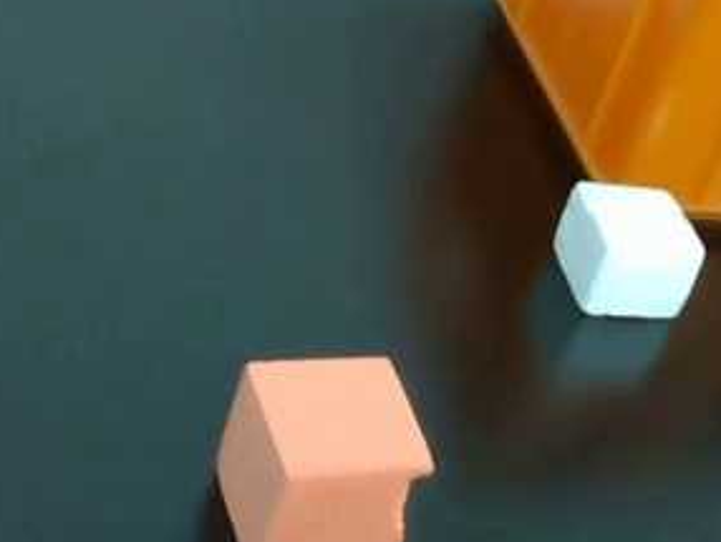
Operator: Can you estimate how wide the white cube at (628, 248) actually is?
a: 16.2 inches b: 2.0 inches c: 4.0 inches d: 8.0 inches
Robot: b
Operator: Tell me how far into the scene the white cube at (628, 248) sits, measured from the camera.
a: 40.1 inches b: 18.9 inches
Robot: b
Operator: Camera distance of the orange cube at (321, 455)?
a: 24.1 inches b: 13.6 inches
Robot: b
